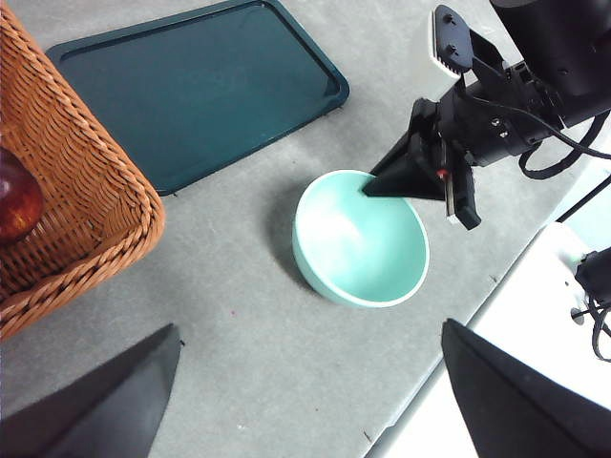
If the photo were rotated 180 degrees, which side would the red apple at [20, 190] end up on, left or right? right
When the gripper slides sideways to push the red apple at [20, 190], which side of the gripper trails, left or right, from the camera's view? right
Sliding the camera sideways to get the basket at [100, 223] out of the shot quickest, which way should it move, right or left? right
